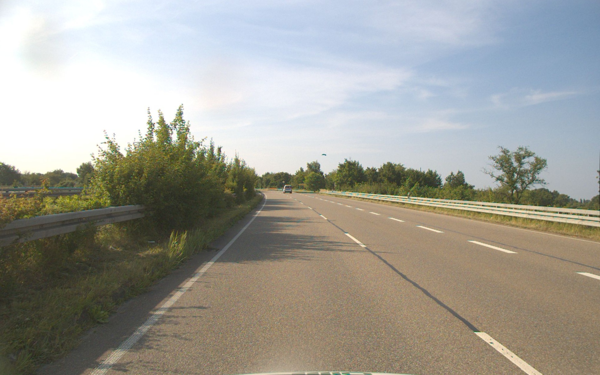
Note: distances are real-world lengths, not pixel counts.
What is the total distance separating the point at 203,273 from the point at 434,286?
4.02 metres

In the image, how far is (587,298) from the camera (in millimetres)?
7441

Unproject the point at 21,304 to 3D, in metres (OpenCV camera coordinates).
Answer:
(-3.12, 1.27, 5.56)

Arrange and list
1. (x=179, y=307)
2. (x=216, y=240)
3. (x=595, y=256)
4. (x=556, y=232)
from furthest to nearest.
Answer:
(x=556, y=232)
(x=216, y=240)
(x=595, y=256)
(x=179, y=307)

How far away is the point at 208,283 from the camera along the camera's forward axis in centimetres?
815

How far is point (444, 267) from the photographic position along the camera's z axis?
10366mm

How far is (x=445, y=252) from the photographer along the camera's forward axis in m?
12.7

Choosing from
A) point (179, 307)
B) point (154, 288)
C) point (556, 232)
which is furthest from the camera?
point (556, 232)

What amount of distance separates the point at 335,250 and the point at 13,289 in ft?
27.2

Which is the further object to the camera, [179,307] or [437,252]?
[437,252]

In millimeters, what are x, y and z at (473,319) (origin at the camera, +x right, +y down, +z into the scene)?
(2040, 1552, 6091)

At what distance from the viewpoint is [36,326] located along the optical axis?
4748 mm

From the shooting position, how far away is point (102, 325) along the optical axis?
18.3 ft

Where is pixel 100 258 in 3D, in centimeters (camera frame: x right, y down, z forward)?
(-357, 123, 879)

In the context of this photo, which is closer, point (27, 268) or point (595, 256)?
point (27, 268)

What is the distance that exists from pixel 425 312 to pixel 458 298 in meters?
1.10

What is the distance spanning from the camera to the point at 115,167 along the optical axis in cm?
1193

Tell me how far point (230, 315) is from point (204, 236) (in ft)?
25.7

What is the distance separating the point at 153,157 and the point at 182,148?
2.49m

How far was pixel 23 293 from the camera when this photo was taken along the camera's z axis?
5968 millimetres

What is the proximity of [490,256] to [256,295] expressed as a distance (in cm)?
730

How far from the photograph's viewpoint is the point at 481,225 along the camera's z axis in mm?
23109

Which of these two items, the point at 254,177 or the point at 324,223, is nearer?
the point at 324,223
